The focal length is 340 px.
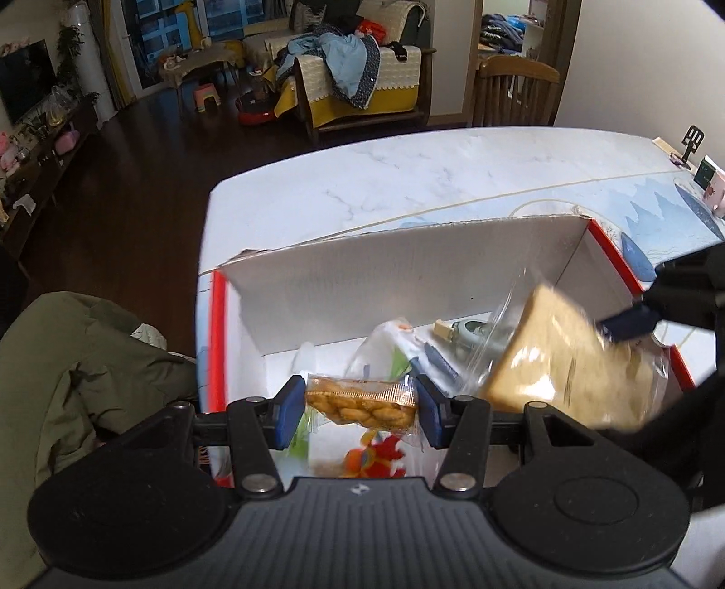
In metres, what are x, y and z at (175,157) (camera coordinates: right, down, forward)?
(-1.285, -1.002, 1.956)

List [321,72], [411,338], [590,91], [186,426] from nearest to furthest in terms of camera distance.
[186,426]
[411,338]
[590,91]
[321,72]

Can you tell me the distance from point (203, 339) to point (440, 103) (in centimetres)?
219.6

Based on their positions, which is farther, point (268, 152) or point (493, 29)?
point (493, 29)

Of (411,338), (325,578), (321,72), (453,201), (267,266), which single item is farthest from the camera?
(321,72)

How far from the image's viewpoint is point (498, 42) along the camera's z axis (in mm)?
2532

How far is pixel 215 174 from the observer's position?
1764 mm

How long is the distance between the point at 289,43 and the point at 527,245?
2184mm

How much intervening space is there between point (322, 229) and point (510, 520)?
13.65 inches

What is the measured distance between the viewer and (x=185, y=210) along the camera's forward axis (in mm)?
1576

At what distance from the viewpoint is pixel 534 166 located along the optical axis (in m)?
0.458

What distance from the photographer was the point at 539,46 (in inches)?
75.01

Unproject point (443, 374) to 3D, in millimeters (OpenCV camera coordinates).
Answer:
(55, 47, 213)

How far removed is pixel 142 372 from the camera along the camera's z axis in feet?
1.359

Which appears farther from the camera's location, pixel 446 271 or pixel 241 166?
pixel 241 166

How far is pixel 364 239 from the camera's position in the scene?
0.203 m

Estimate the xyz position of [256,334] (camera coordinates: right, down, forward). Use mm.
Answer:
(-78, 25, 248)

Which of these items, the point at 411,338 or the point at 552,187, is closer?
the point at 411,338

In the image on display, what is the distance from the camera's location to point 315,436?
0.768 feet

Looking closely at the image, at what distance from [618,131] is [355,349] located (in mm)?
1282

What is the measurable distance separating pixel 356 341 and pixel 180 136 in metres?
2.722

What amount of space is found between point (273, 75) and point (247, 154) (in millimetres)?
631

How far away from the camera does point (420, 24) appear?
148.2 cm
